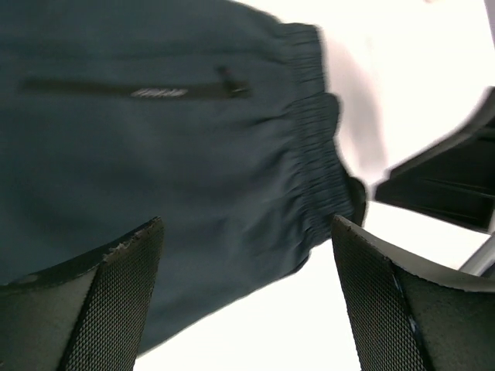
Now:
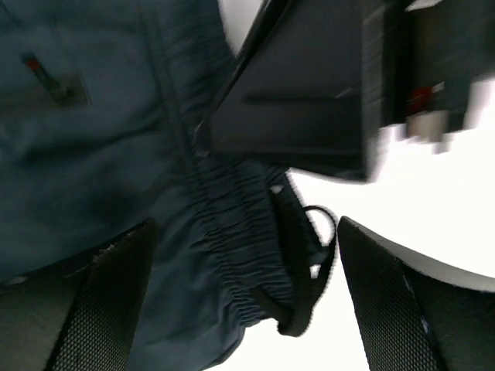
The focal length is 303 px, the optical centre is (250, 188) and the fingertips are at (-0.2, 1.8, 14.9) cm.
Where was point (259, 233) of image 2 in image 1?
[334, 182]
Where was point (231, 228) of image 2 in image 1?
[316, 180]
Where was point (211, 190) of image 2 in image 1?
[309, 156]
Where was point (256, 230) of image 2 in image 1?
[332, 181]
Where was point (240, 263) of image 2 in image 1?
[319, 200]
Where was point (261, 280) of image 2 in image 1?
[333, 209]
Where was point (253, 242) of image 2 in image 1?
[329, 187]
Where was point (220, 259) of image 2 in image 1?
[305, 200]
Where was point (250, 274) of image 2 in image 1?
[326, 207]
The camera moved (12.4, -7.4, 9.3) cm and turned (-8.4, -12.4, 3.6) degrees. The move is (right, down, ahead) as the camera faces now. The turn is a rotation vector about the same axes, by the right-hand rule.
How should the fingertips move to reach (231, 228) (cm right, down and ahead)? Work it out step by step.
Match in image 1: (316, 180)
Lens distortion: small
Without the rotation = (316, 180) rotated by (8.4, 12.4, -3.6) degrees = (389, 126)
Parallax in x = 389 - 231 = 158 px
Pixels from centre = 389 - 250 = 139 px
Depth = (focal length × move right - pixels from centre × move ahead) / parallax = (303 × 12.4 - 139 × 9.3) / 158 = (3757.2 - 1292.7) / 158 = 2464.5 / 158 = 15.6 cm
Right of the camera = (x - centre x) × depth / focal length = (231 - 250) × 15.6 / 303 = -1.0 cm
Down from the camera = (y - centre y) × depth / focal length = (228 - 188) × 15.6 / 303 = 2.1 cm
Offset = (right, down, depth) - fingertips = (-1.0, 2.1, 15.6) - (-0.2, 1.8, 14.9) = (-0.8, 0.3, 0.7) cm
Between the fingers? yes
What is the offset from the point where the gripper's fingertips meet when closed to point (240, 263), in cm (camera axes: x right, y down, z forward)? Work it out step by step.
Match in image 1: (319, 200)
Lens distortion: small
Without the rotation = (319, 200) rotated by (8.4, 12.4, -3.6) degrees = (393, 148)
Parallax in x = 393 - 240 = 153 px
Pixels from centre = 393 - 250 = 143 px
Depth = (focal length × move right - pixels from centre × move ahead) / parallax = (303 × 12.4 - 143 × 9.3) / 153 = (3757.2 - 1329.9) / 153 = 2427.3 / 153 = 15.9 cm
Right of the camera = (x - centre x) × depth / focal length = (240 - 250) × 15.9 / 303 = -0.5 cm
Down from the camera = (y - centre y) × depth / focal length = (263 - 188) × 15.9 / 303 = 3.9 cm
Offset = (right, down, depth) - fingertips = (-0.5, 3.9, 15.9) - (-0.2, 1.8, 14.9) = (-0.3, 2.1, 1.0) cm
Between the fingers? no
